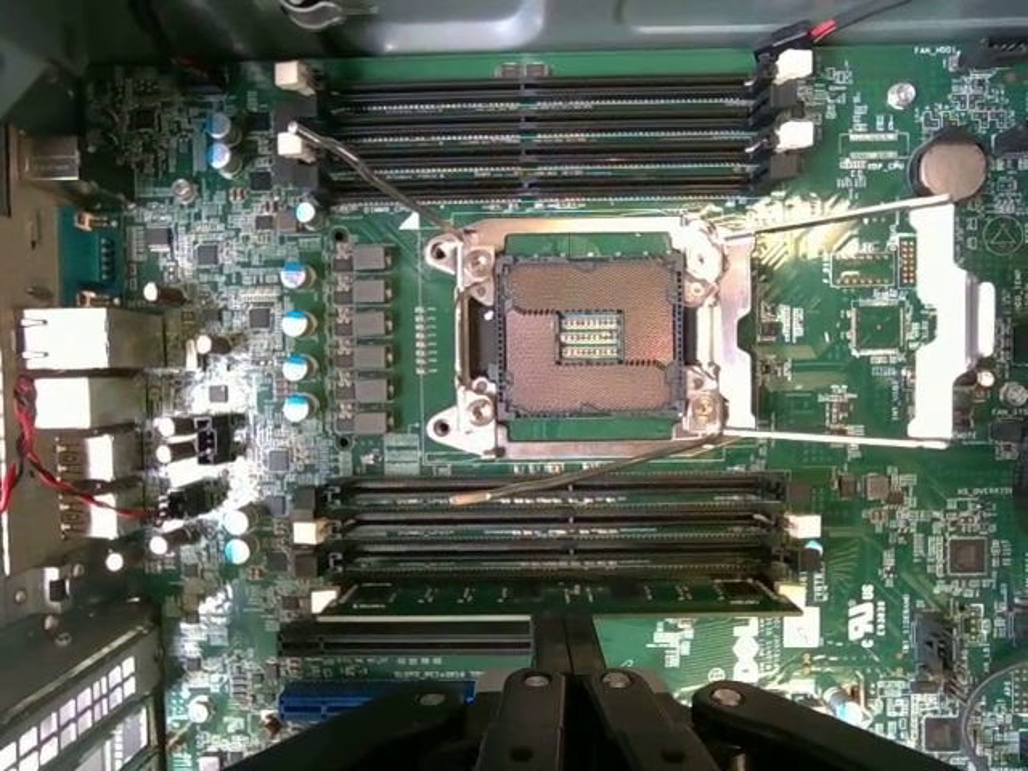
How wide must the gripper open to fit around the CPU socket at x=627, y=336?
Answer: Something like 8.6 cm.
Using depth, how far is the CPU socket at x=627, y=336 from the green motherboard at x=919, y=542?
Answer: Estimated: 11.6 cm.
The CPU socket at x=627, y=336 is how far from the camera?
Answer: Roughly 20.0 cm from the viewpoint.
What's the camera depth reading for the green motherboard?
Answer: That's 20.2 cm.
